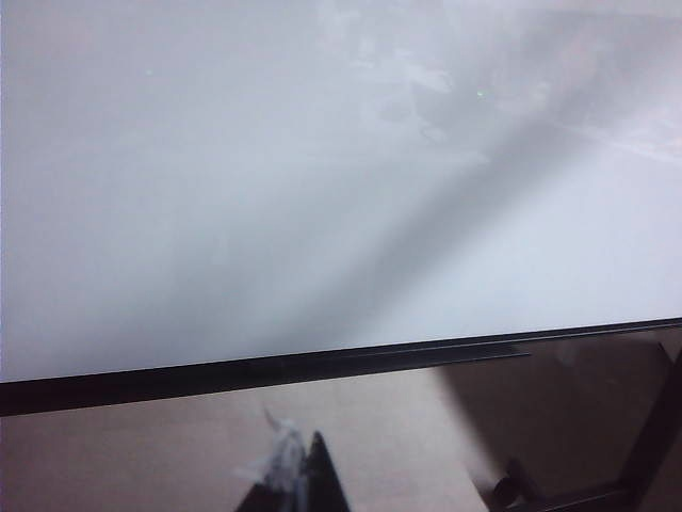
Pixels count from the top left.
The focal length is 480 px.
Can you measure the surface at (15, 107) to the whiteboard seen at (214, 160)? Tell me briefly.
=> I'd say 13.3 cm.
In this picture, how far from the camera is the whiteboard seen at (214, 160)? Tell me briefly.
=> Depth: 37.5 cm.
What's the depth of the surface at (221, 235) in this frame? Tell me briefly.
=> 40.3 cm or so.
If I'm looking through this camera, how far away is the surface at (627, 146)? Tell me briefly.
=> It's 48.4 cm away.
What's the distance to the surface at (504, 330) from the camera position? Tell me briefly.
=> 54.8 cm, roughly.
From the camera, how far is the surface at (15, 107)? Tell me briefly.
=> 32.8 cm.
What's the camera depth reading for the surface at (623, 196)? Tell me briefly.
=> Somewhere near 51.2 cm.
